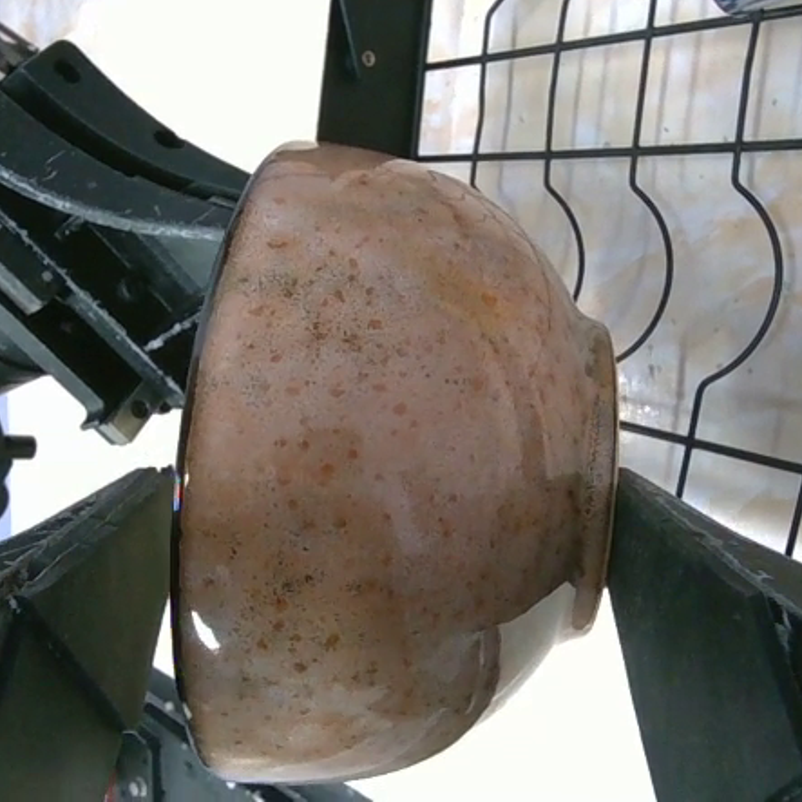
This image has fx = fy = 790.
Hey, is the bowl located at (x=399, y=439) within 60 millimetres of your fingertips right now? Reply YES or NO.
YES
